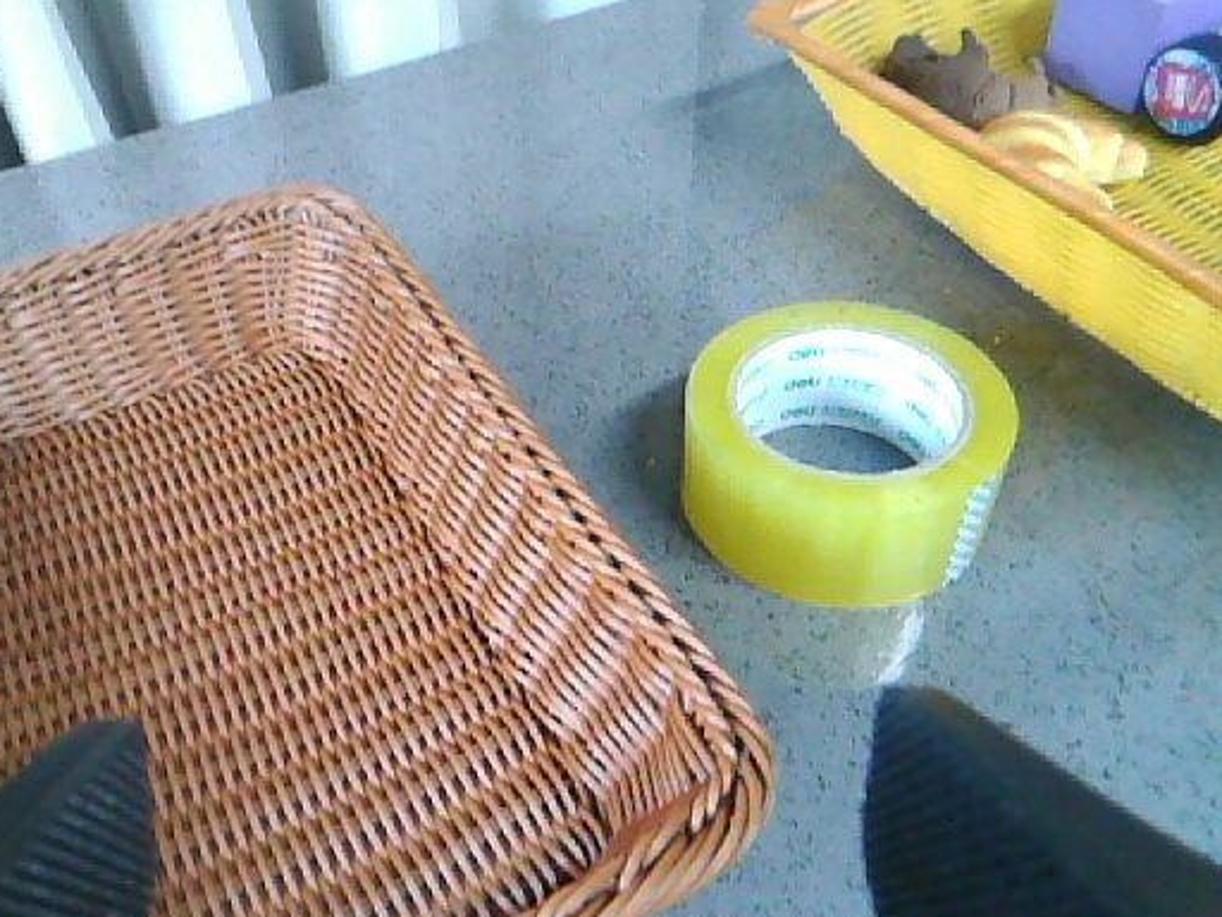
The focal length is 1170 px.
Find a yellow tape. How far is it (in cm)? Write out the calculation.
Pixel: (815, 533)
Edges: (685, 414), (993, 491)
Size in the image = sqrt((993 - 685)^2 + (491 - 414)^2) = 317 px
Real size: about 10.4 cm
Depth = focal length * real size / size in the image = 1170 * 10.4 / 317 = 38.4 cm
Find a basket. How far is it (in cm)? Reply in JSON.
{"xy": [189, 474], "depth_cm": 45.3}
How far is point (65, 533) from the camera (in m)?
0.43
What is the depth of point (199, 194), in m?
0.62
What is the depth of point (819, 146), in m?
0.62
